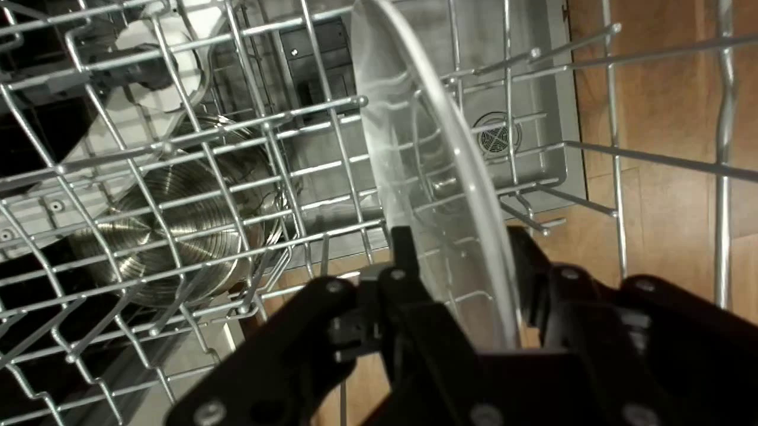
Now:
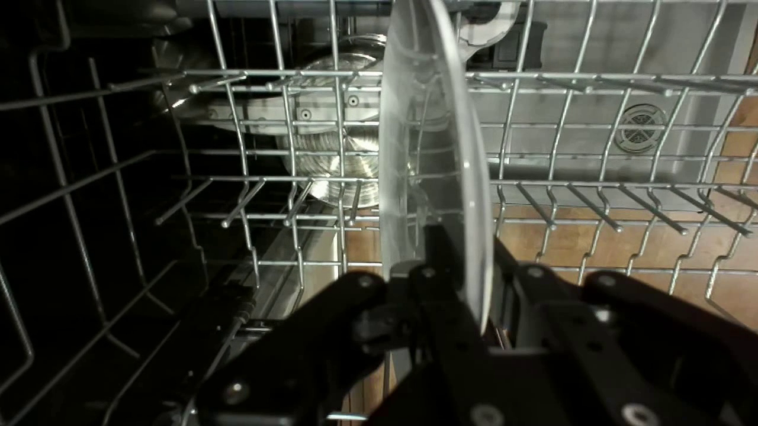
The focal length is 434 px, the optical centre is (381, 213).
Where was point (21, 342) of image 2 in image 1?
out of view
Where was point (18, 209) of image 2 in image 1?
out of view
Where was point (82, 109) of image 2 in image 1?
out of view
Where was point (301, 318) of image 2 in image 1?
on the gripper
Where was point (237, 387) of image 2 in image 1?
on the gripper
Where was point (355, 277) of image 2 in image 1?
on the gripper
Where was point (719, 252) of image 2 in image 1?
[635, 232]
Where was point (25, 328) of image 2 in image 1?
out of view
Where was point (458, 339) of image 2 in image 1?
on the gripper
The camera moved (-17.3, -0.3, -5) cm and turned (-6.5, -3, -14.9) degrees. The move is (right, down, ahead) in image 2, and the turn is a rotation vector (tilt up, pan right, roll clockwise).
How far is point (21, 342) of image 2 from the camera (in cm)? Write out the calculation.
In image 1: out of view, so can't triangulate
Estimated depth ≈ 24.0 cm
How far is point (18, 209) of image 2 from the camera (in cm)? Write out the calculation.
In image 1: out of view, so can't triangulate
Estimated depth ≈ 23.4 cm
